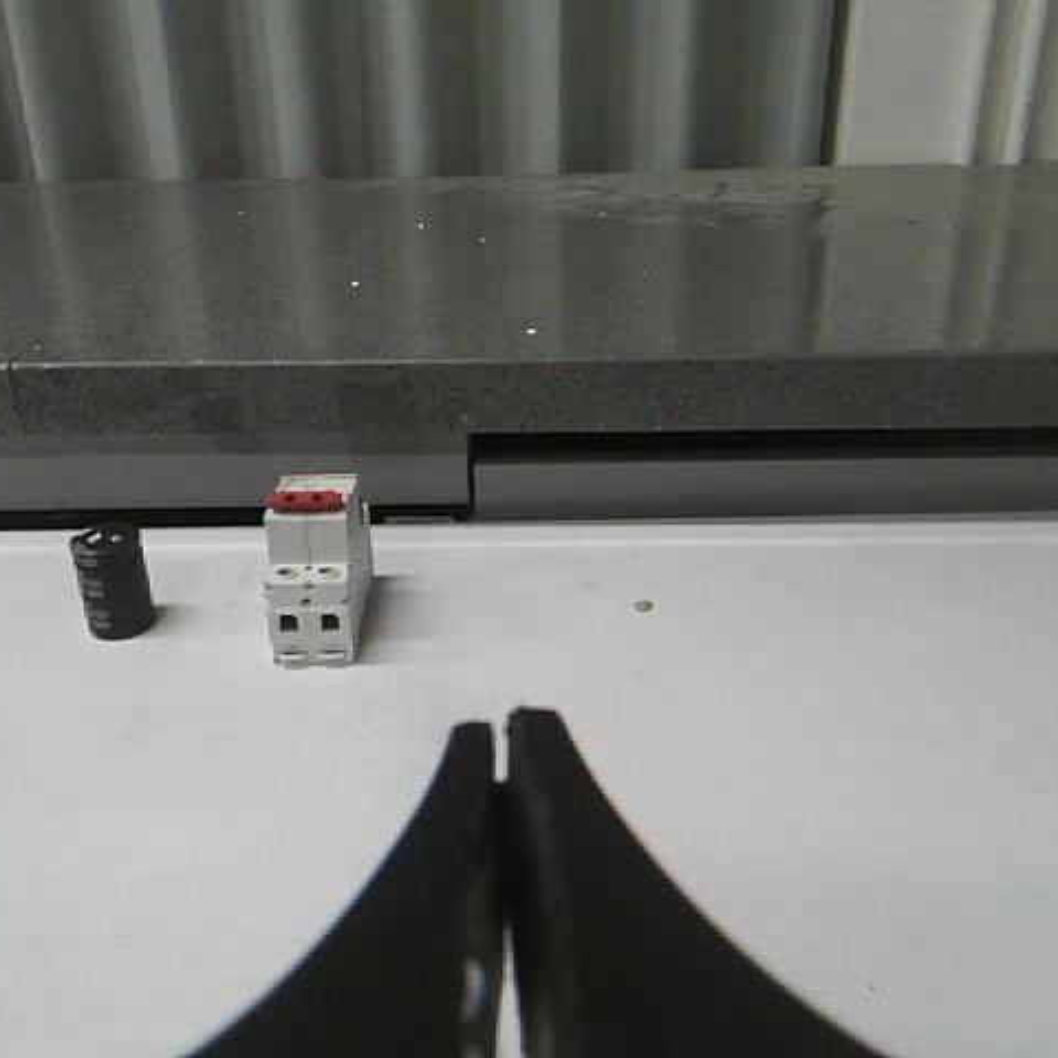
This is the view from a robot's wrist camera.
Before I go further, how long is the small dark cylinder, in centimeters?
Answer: The longest side of the small dark cylinder is approximately 5.3 cm.
